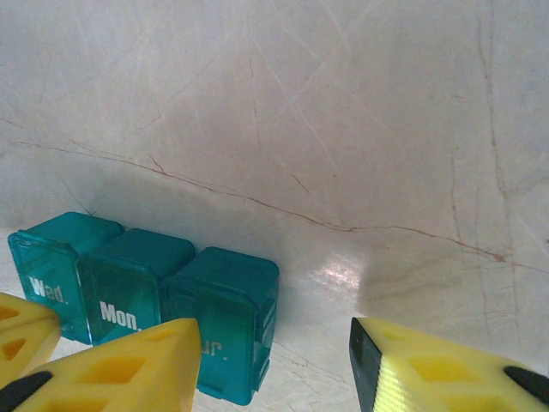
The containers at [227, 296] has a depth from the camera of 9 centimetres.
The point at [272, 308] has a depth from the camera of 10 centimetres.
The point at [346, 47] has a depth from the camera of 8 centimetres.
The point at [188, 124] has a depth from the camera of 10 centimetres.
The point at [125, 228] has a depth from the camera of 12 centimetres.
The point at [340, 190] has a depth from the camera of 9 centimetres.
